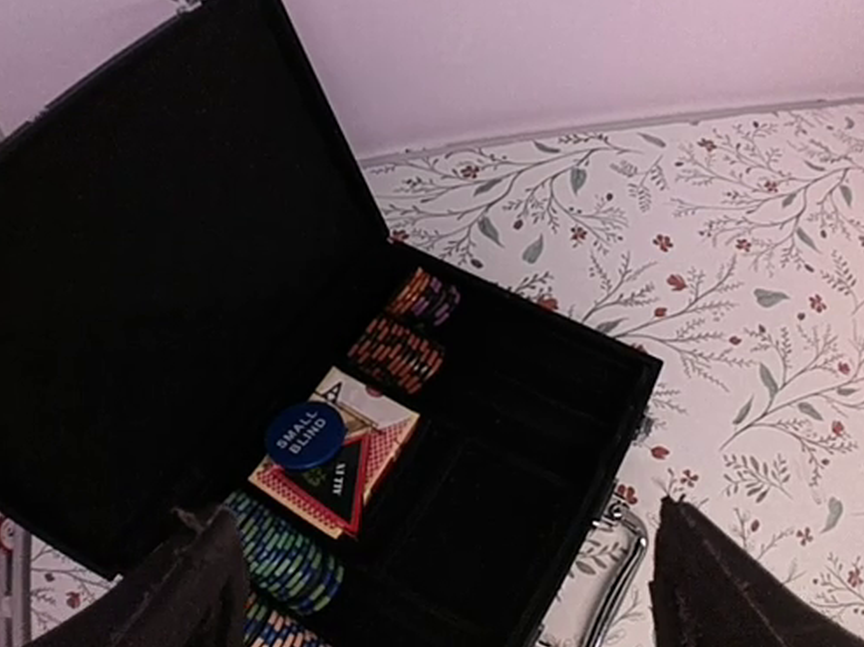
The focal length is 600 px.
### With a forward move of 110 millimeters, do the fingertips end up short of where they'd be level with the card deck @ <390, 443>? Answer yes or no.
yes

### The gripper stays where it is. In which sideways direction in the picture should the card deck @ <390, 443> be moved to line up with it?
right

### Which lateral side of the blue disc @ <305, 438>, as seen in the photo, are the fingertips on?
right

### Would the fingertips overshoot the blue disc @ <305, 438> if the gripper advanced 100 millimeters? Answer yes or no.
no

